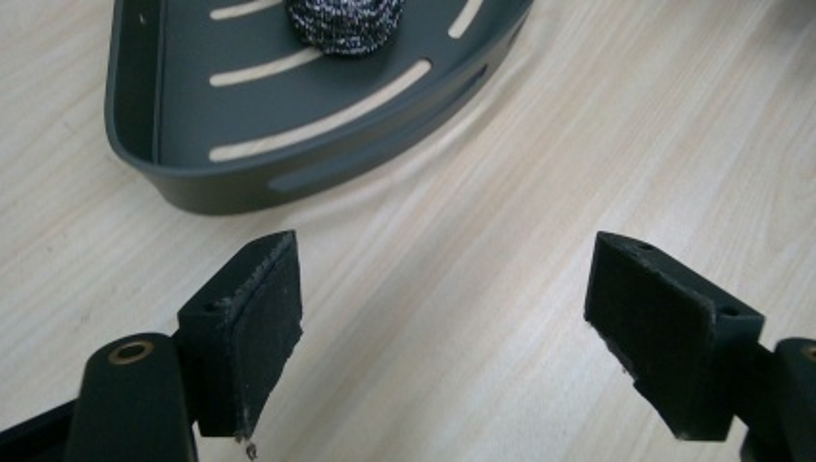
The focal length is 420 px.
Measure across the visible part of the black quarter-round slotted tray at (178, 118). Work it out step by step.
Real size: about 14.5 cm
Edges: (106, 106), (460, 106)
Apparent size = 460 - 106 = 354 px
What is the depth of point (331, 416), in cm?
16.1
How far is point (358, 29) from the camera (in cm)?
19.1
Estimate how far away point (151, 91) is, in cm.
18.6
